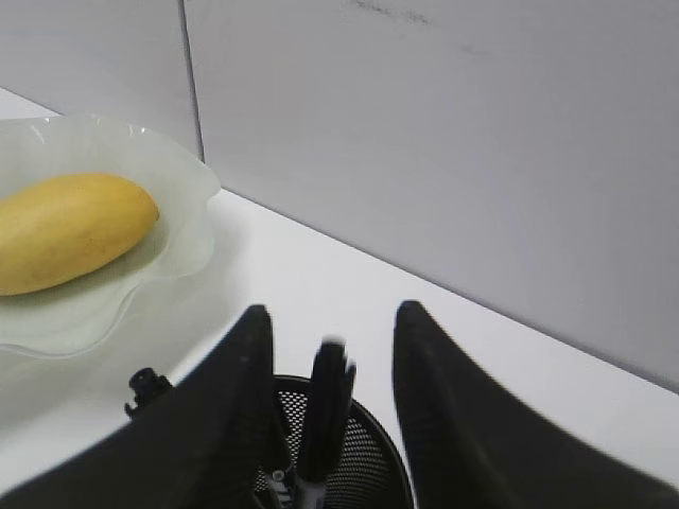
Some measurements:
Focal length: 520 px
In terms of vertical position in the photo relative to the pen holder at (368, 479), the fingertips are further up.
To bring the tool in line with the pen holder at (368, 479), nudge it right.
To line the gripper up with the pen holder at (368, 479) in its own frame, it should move 1 cm right and 7 cm down.
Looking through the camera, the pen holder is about 17 cm away.
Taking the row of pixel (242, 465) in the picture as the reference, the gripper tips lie above it.
